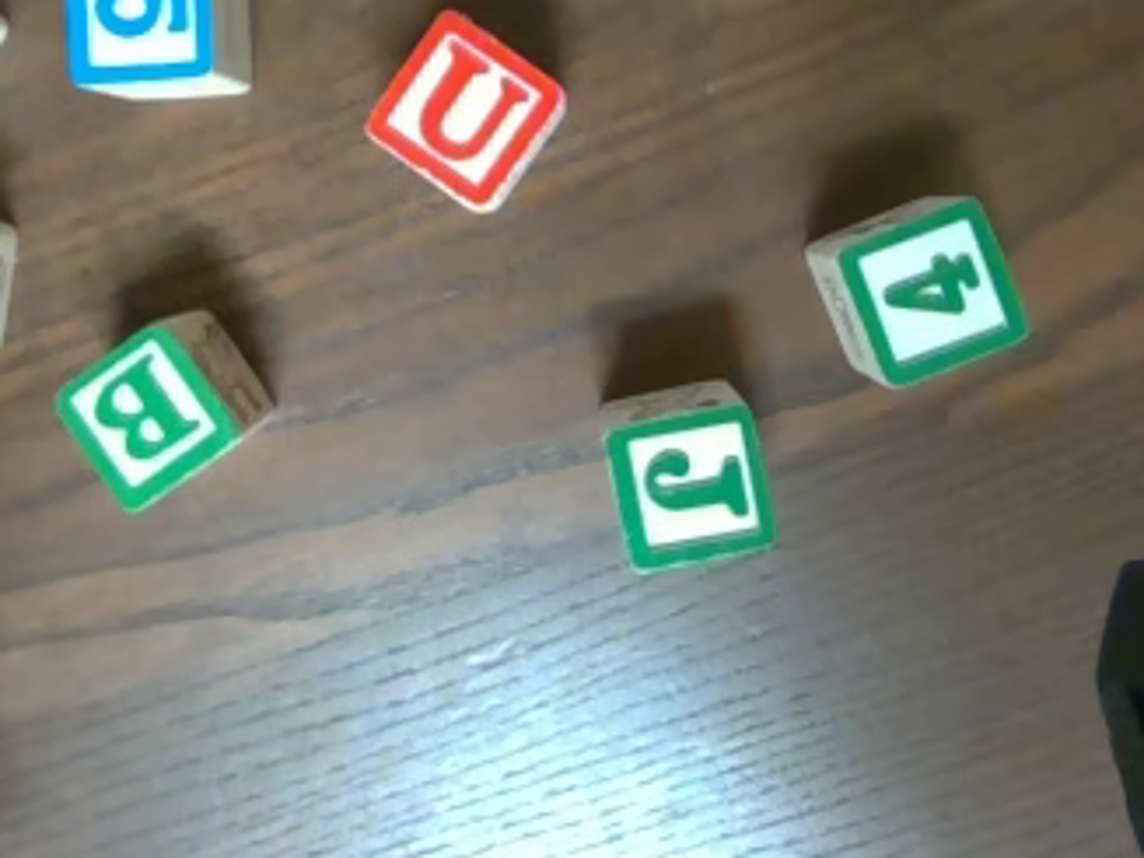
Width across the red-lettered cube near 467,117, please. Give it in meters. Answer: About 0.032 m.
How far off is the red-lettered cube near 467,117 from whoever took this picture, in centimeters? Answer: 22.8 cm or so.
